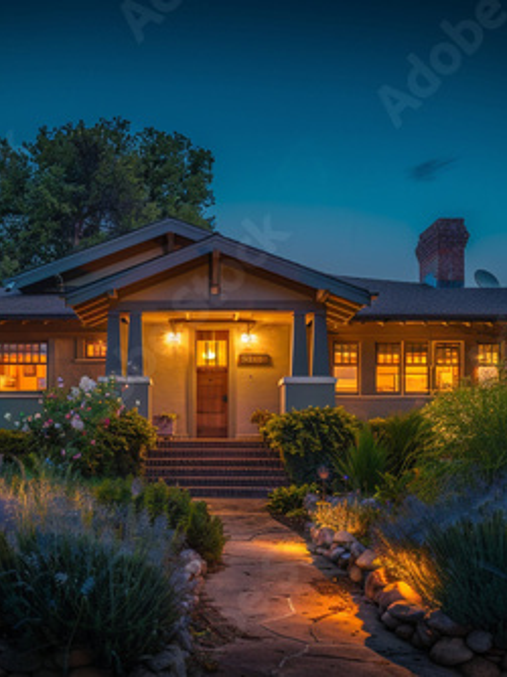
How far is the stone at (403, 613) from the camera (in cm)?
484.6
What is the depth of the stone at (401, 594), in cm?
525.4
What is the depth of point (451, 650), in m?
4.38
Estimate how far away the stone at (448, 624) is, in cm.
451.6
